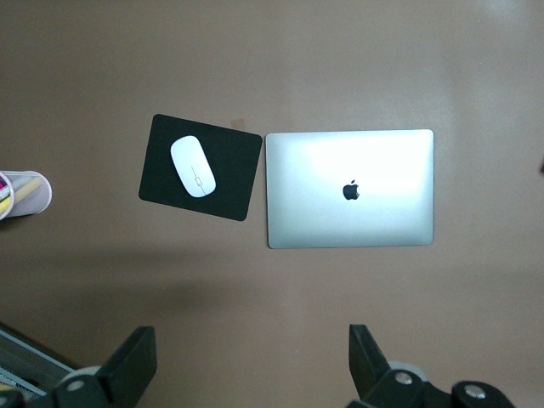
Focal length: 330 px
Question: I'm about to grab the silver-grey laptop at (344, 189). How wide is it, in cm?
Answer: around 20.9 centimetres

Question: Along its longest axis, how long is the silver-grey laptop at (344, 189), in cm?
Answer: around 30.3 centimetres

